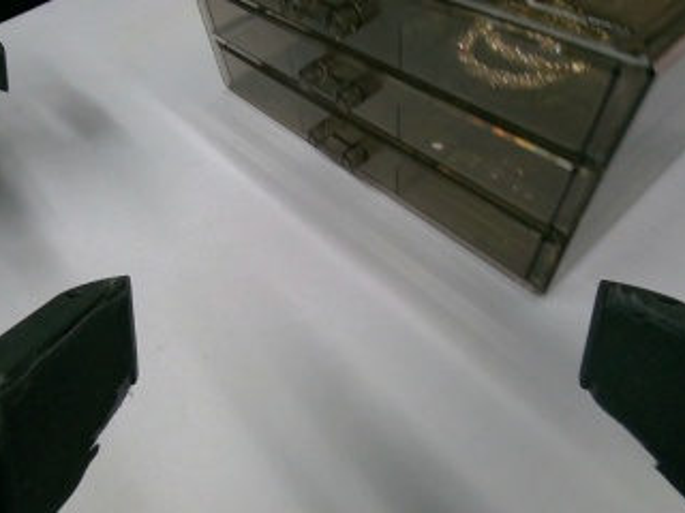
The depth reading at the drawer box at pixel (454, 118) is 17 centimetres.
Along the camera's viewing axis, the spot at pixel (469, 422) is 17 centimetres out.
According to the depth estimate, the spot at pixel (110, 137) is 29 centimetres from the camera.
